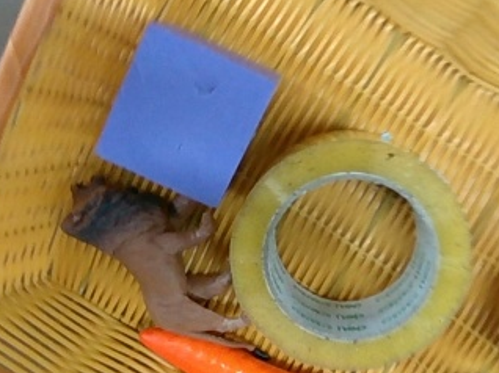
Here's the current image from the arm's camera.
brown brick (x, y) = can't see any brown brick
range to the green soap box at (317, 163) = not found
